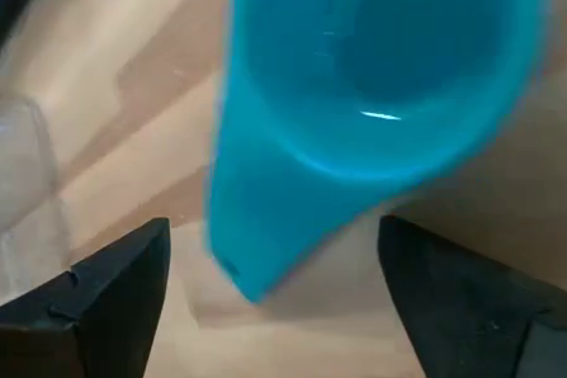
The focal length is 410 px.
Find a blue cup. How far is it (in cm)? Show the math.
Location: (388, 22)
Edge pixels: (222, 117), (502, 117)
Size in the image = 502 − 222 = 280 px
Real size ≈ 6.3 cm
Distance = focal length × real size / size in the image = 410 × 6.3 / 280 = 9.2 cm
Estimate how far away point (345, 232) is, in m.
0.12
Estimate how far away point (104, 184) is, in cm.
20.2
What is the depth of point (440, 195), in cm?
10.1
